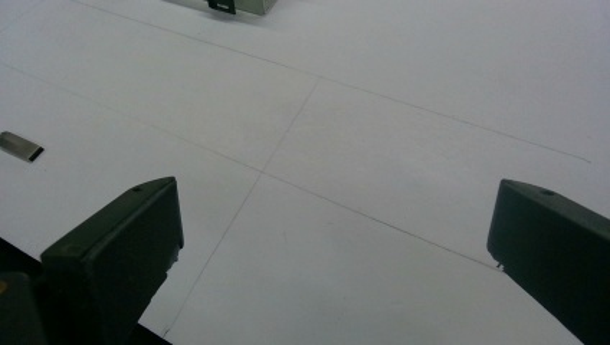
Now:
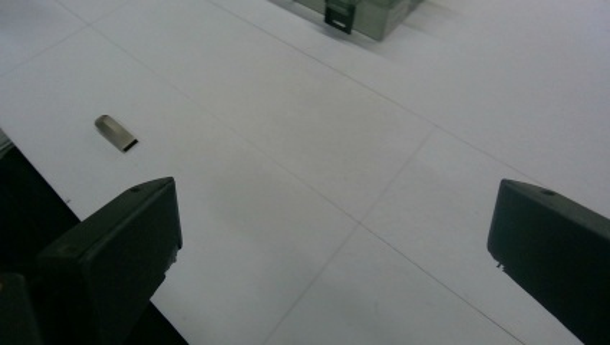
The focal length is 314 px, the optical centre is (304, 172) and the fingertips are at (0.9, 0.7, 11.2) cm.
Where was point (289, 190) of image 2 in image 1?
[197, 159]
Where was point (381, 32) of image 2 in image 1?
[262, 6]
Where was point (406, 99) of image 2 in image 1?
[292, 60]
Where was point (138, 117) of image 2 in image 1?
[40, 126]
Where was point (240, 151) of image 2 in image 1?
[147, 136]
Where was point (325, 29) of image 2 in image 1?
[213, 14]
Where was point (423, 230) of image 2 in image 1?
[318, 165]
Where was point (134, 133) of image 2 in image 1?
[37, 142]
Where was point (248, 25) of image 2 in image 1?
[138, 23]
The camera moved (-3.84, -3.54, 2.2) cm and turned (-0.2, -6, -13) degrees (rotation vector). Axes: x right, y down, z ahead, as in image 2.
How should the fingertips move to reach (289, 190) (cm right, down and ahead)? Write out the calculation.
In image 1: (197, 159)
Lens distortion: small
Without the rotation = (197, 159) rotated by (0.2, 6, 13) degrees = (238, 139)
Parallax in x = 238 - 289 = -51 px
Pixels from centre = 238 - 304 = -66 px
Depth = (focal length · move right - pixels from centre · move ahead) / parallax = (314 · (-3.84) - (-66) · 2.2) / (-51) = (-1205.76 - (-145.2)) / (-51) = -1060.56 / (-51) = 20.8 cm
Right of the camera = (x - centre x) · depth / focal length = (289 - 304) · 20.8 / 314 = -1.0 cm
Down from the camera = (y - centre y) · depth / focal length = (190 - 172) · 20.8 / 314 = 1.2 cm
From the fingertips = (right, down, depth) - fingertips = (-1.0, 1.2, 20.8) - (0.9, 0.7, 11.2) = (-1.9, 0.5, 9.6) cm
If I closed now, would that point be between the fingertips? no
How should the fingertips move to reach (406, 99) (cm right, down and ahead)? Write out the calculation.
In image 1: (292, 60)
Lens distortion: small
Without the rotation = (292, 60) rotated by (0.2, 6, 13) degrees = (350, 62)
Parallax in x = 350 - 406 = -56 px
Pixels from centre = 350 - 304 = 46 px
Depth = (focal length · move right - pixels from centre · move ahead) / parallax = (314 · (-3.84) - 46 · 2.2) / (-56) = (-1205.76 - 101.2) / (-56) = -1306.96 / (-56) = 23.3 cm
Right of the camera = (x - centre x) · depth / focal length = (406 - 304) · 23.3 / 314 = 7.6 cm
Down from the camera = (y - centre y) · depth / focal length = (99 - 172) · 23.3 / 314 = -5.4 cm
From the fingertips = (right, down, depth) - fingertips = (7.6, -5.4, 23.3) - (0.9, 0.7, 11.2) = (6.7, -6.1, 12.1) cm
If I closed now, would that point be between the fingertips? no
